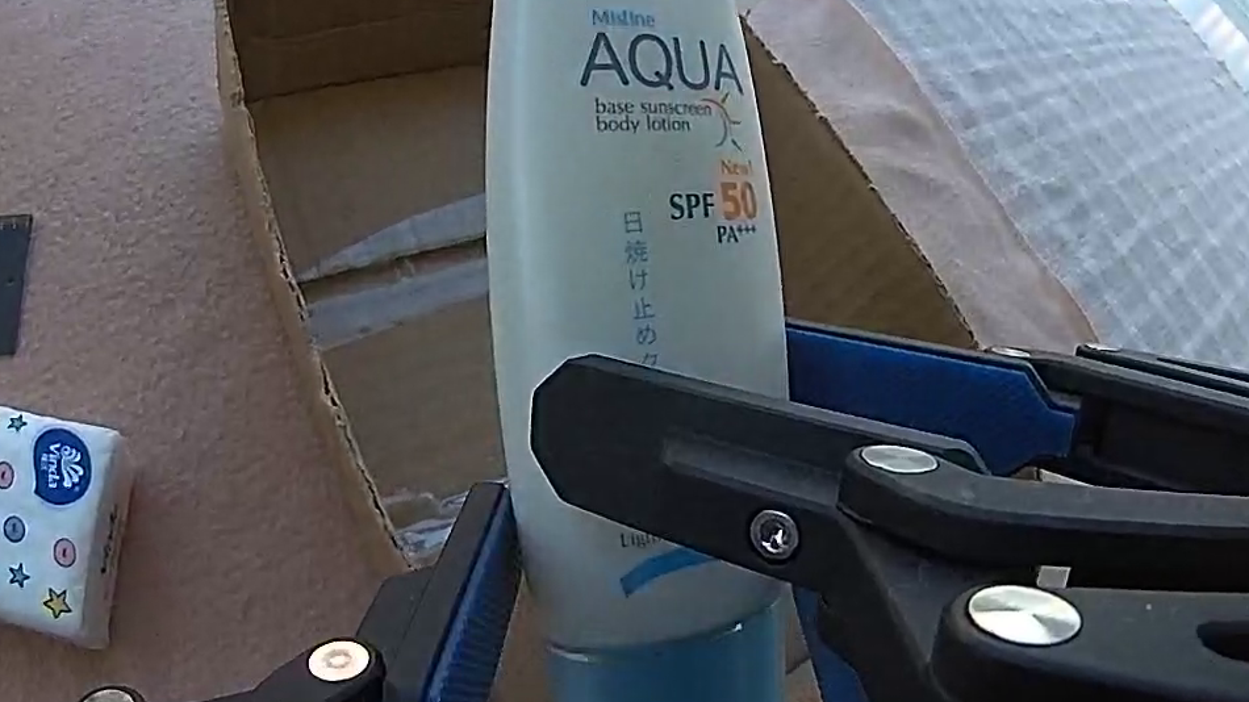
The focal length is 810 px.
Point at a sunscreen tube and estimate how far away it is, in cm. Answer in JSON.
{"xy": [633, 218], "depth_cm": 10.7}
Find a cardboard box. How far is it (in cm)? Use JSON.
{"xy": [355, 46], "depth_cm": 26.2}
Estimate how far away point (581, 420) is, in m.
0.094
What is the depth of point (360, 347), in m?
0.225
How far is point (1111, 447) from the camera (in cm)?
10.4
